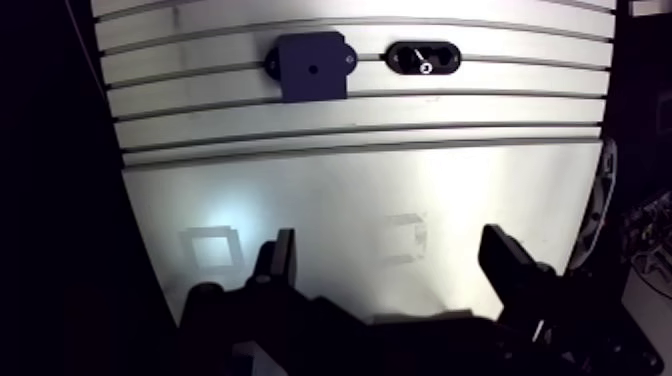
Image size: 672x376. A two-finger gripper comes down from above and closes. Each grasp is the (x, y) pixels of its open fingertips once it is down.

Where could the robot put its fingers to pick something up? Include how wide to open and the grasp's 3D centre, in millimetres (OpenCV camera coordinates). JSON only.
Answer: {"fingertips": [[274, 69], [349, 64]], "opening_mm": 90, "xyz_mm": [-11, -149, 441]}

